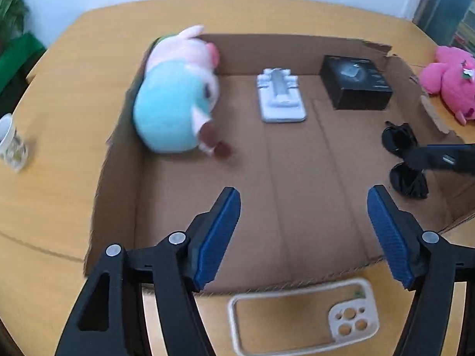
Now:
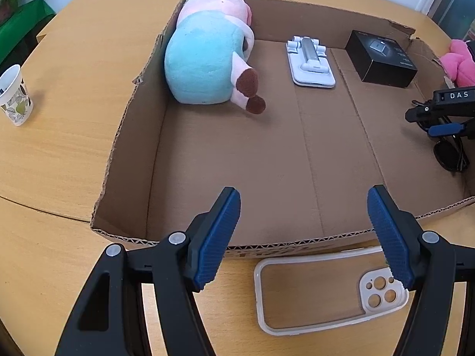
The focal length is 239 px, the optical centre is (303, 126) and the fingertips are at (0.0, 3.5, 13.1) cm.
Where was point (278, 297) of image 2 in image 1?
[251, 327]
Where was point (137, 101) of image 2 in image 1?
[113, 155]
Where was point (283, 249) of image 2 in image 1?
[251, 288]
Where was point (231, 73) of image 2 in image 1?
[192, 127]
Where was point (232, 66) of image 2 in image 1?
[192, 120]
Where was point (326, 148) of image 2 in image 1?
[293, 186]
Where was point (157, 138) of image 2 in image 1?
[135, 186]
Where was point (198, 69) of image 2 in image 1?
[163, 124]
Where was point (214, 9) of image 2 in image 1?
[175, 58]
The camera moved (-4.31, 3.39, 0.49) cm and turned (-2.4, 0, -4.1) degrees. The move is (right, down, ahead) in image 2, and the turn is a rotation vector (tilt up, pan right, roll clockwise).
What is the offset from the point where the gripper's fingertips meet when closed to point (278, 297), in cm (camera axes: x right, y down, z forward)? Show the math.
Match in image 1: (251, 327)
Lens distortion: too large to triangulate
Estimated depth ~ 17.2 cm
Right of the camera ~ -2.2 cm
Down from the camera ~ 15.2 cm
From the fingertips = (right, down, depth) - fingertips = (-2.2, 15.2, 17.2) - (0.0, 3.5, 13.1) = (-2.2, 11.7, 4.1) cm
Between the fingers? no
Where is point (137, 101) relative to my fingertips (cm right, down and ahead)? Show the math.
Match in image 1: (113, 155)
Lens distortion: too large to triangulate
Estimated depth ~ 16.7 cm
Right of the camera ~ -14.1 cm
Down from the camera ~ -2.1 cm
From the fingertips = (right, down, depth) - fingertips = (-14.1, -2.1, 16.7) - (0.0, 3.5, 13.1) = (-14.1, -5.6, 3.6) cm
Between the fingers? no
